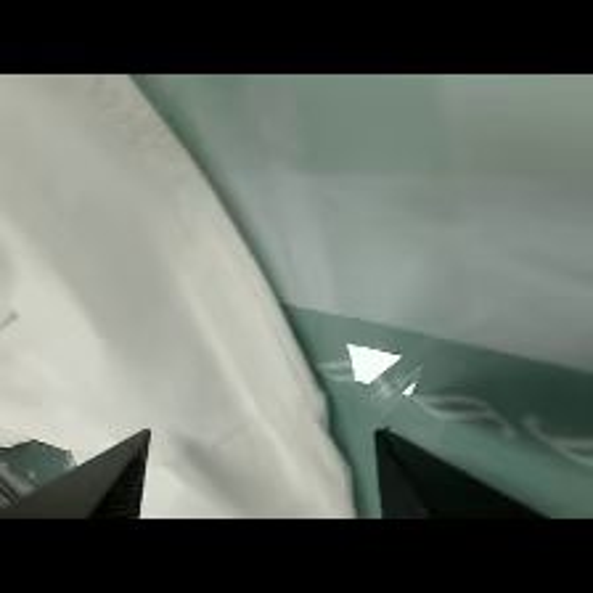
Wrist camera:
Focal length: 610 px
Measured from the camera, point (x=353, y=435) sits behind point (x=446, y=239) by 54 millimetres.
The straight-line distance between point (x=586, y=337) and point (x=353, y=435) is 81 millimetres.
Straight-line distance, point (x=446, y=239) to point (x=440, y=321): 21 millimetres.
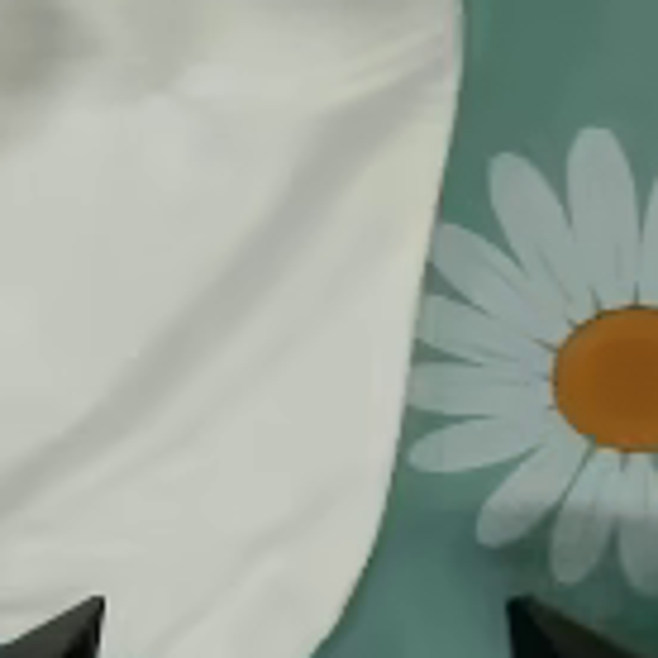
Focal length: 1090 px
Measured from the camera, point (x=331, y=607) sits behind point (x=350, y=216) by 48 millimetres.
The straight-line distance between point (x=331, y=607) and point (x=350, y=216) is 115 millimetres.
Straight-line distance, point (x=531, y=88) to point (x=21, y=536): 198 millimetres.
